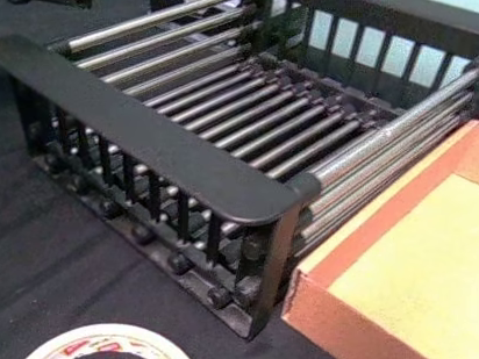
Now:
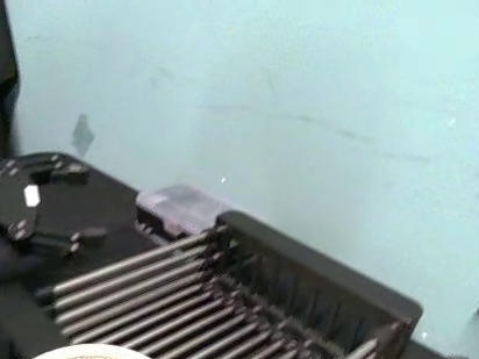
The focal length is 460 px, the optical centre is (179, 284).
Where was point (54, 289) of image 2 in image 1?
[69, 44]
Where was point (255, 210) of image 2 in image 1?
out of view
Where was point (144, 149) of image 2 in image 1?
out of view
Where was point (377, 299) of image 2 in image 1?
[474, 27]
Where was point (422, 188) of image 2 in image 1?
out of view
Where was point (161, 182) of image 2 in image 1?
out of view
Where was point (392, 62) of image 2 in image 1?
out of view
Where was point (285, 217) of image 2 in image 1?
out of view
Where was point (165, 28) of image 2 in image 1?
out of view
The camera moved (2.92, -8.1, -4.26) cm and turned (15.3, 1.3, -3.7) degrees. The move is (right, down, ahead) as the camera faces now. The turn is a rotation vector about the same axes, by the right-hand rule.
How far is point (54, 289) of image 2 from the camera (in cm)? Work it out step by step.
Match in image 1: (69, 44)
Lens distortion: small
Without the rotation = (69, 44) rotated by (-15.3, -1.3, 3.7) degrees = (79, 177)
Disparity in y = 177 - 289 = -112 px
Pixels from centre = 177 - 284 = -107 px
Depth = (focal length · move down - pixels from centre · move ahead) / disparity = (460 · (-8.1) - (-107) · (-4.26)) / (-112) = (-3726 - 455.82) / (-112) = -4181.82 / (-112) = 37.3 cm
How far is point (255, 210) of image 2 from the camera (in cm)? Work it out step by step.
Match in image 1: out of view, so can't triangulate
Depth ≈ 57.5 cm
